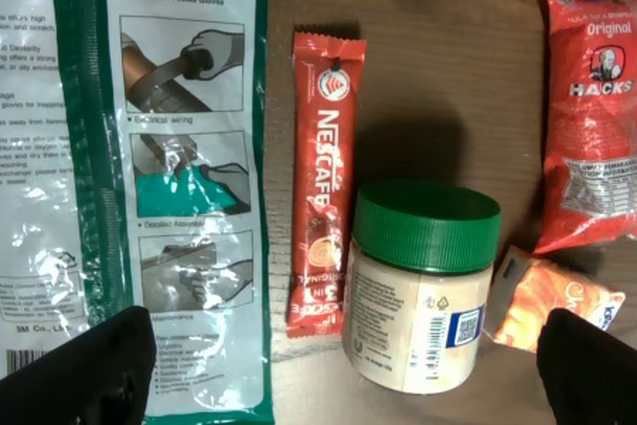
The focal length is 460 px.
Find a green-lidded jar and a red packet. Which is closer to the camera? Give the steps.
Green-lidded jar: pixel (426, 228), depth ≈ 18.3 cm
Red packet: pixel (329, 57), depth ≈ 21.0 cm
Compare the depths: 18.3 < 21.0
Closer to the camera: green-lidded jar
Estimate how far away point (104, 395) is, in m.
0.080
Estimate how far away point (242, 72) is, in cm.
20.5
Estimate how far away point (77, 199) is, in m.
0.196
